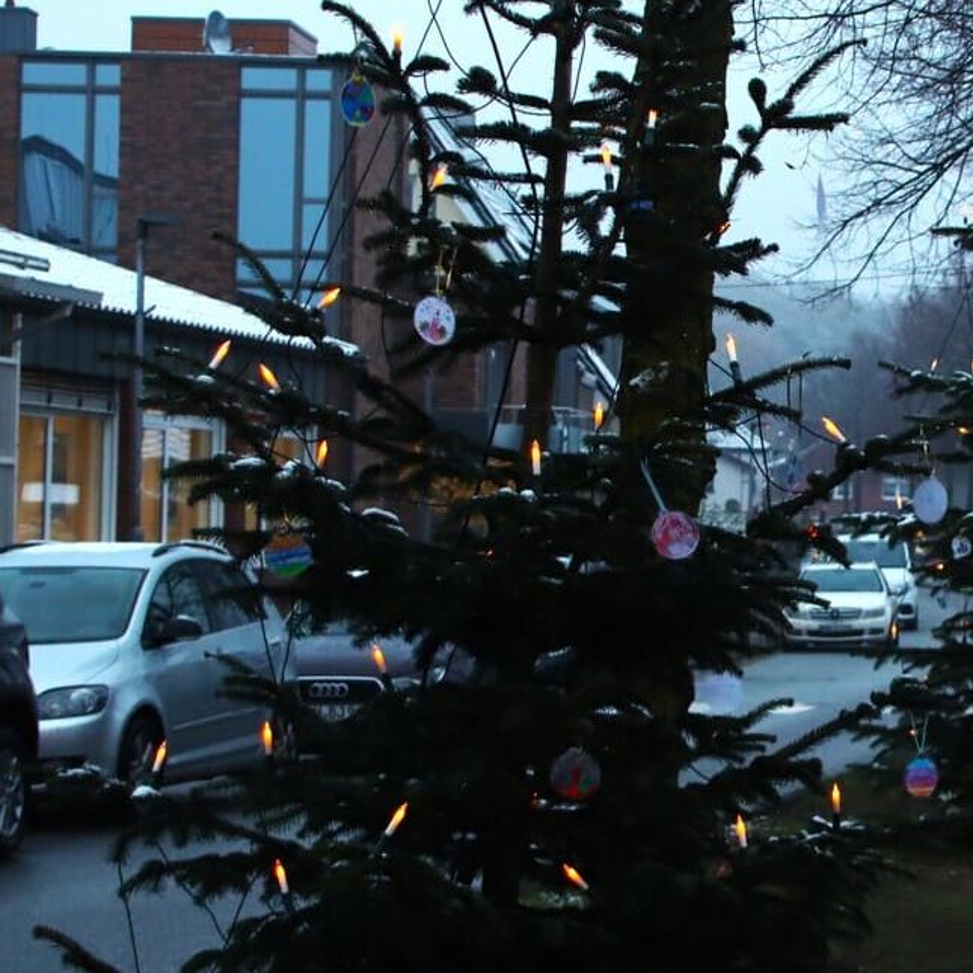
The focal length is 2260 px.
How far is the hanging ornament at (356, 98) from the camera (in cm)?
549.6
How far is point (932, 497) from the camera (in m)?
6.660
